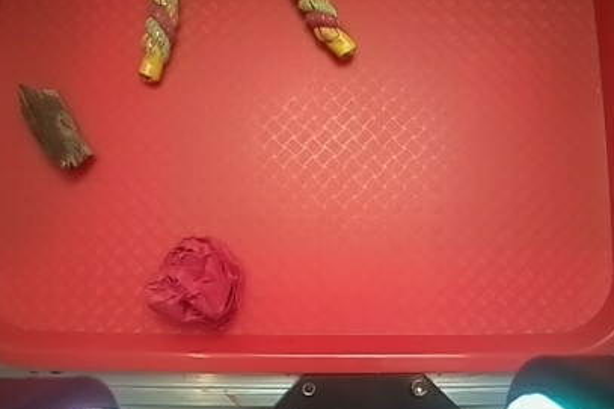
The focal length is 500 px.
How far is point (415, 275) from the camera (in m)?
0.29
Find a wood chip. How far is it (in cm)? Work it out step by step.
Pixel: (56, 127)
Opposite edges: (33, 135), (72, 114)
Apparent size = sqrt((72 - 33)**2 + (135 - 114)**2) = 44 px
Actual size ~ 2.5 cm
Distance from the camera = focal length * actual size / apparent size = 500 * 2.5 / 44 = 28.4 cm
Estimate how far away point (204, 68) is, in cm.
30.2
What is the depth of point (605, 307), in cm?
28.4
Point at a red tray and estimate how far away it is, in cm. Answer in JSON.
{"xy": [477, 231], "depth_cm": 29.0}
